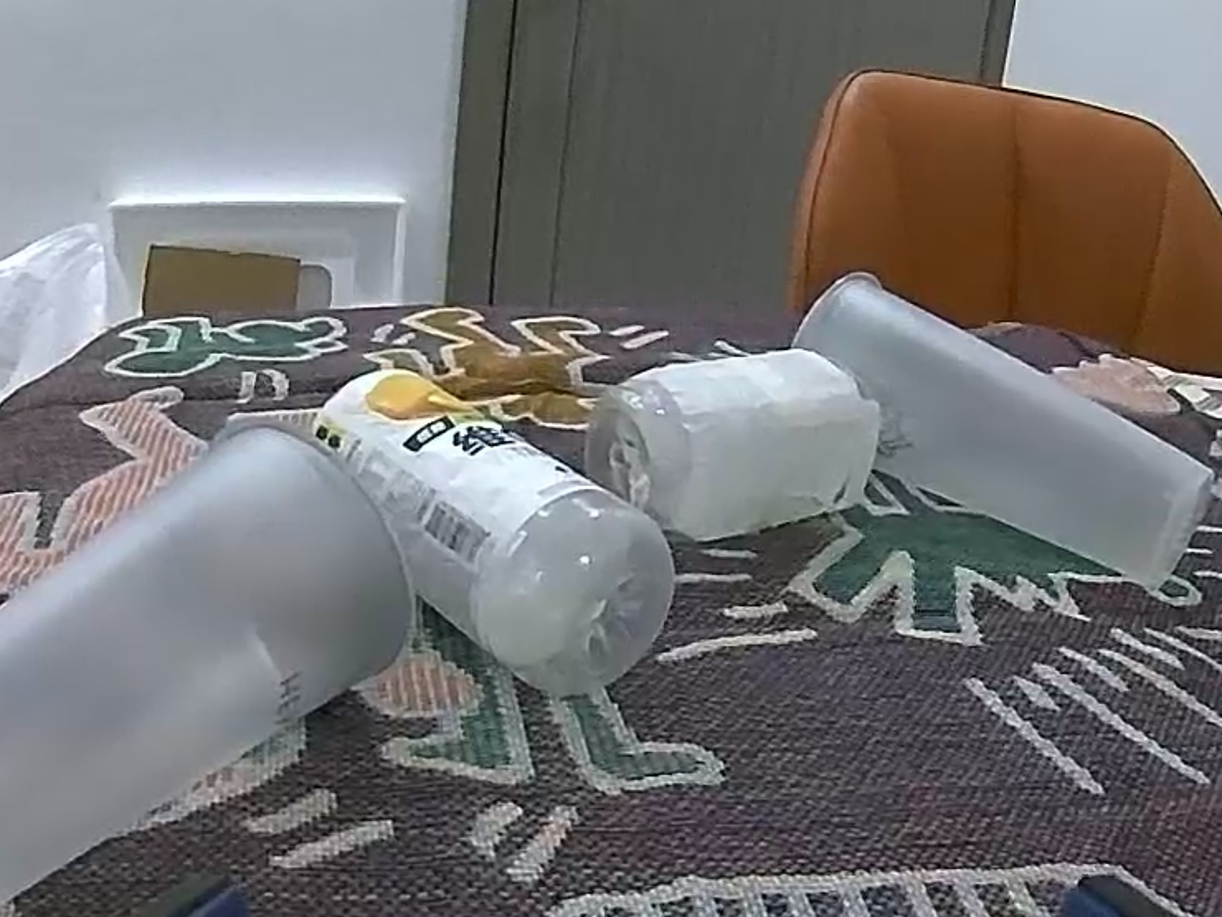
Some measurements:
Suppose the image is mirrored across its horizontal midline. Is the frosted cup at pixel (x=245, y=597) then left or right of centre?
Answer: left
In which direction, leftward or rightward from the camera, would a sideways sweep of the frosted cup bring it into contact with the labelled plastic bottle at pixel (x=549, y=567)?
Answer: rightward
